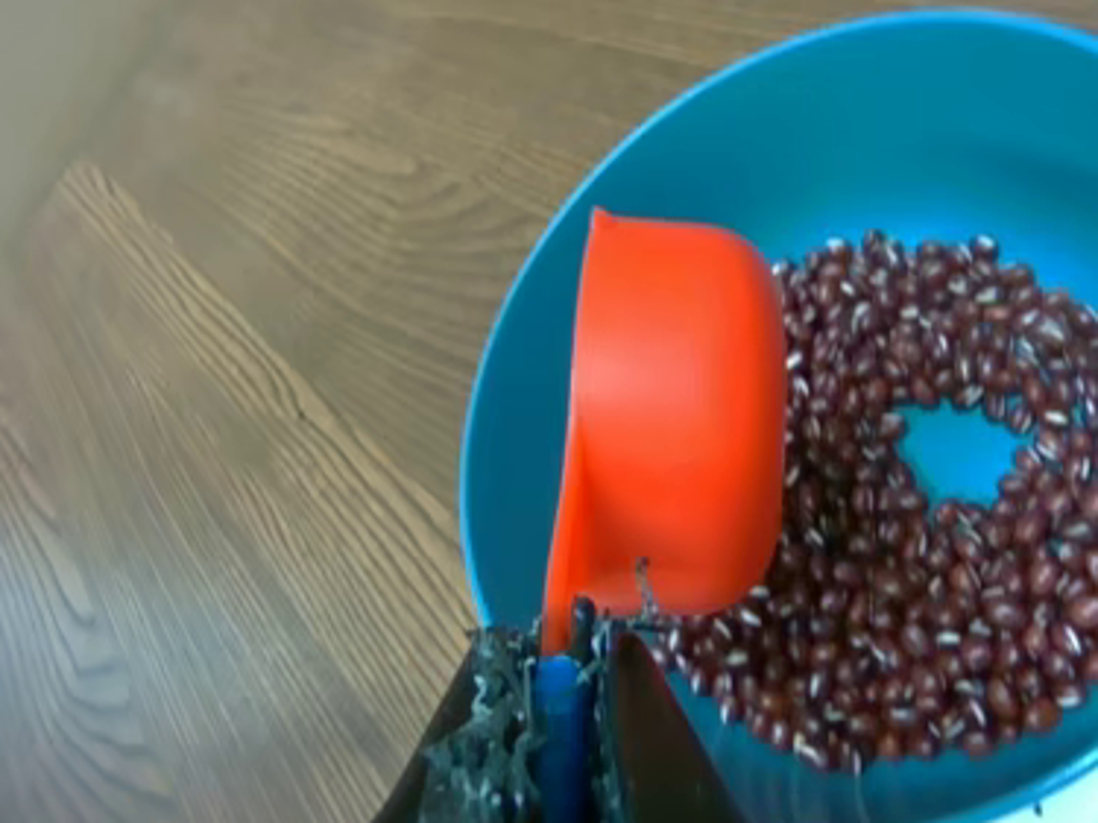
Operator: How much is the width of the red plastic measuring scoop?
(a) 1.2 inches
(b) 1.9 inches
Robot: a
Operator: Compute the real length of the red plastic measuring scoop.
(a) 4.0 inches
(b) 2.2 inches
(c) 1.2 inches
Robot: b
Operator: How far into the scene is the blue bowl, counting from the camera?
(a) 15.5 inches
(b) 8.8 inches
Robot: b
